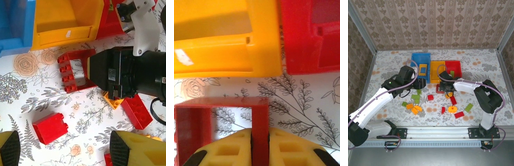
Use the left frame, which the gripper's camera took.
- Relative to the hand, does the red brick seen at (50, 127) fall on the left or right?
- Left
- Along the gripper's pointing direction, how far is the fingertip plane from the red brick seen at (50, 127)? Roughly is fine.
- Around 135 mm
